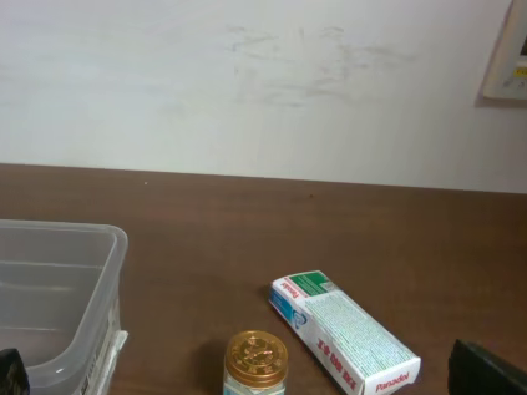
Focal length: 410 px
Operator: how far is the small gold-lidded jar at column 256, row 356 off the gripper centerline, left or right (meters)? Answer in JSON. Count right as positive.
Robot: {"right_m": 0.021}
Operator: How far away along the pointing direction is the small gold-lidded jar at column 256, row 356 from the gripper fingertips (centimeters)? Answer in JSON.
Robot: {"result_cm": 12.2}
